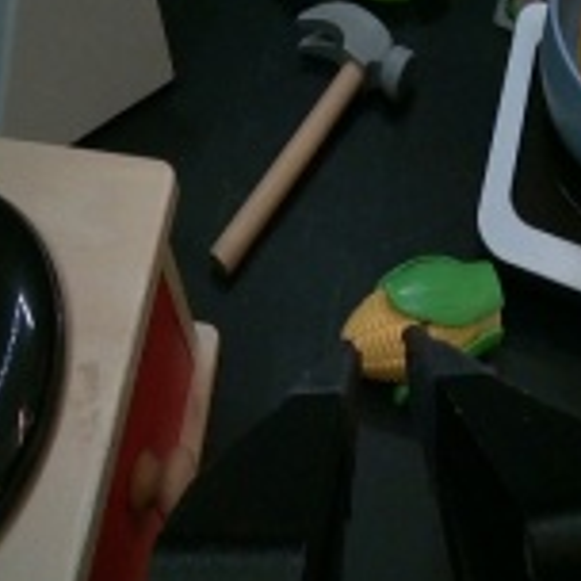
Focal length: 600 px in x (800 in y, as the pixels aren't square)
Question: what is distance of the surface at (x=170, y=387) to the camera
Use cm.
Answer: About 24.5 cm from the camera.

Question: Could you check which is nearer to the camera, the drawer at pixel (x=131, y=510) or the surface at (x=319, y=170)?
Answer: Going with the drawer at pixel (x=131, y=510).

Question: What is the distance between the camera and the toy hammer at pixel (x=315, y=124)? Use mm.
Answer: Somewhere near 318 mm.

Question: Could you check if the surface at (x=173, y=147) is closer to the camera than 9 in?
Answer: No.

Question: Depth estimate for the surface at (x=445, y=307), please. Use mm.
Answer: I'd estimate 256 mm.

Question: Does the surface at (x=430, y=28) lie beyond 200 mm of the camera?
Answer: Yes.

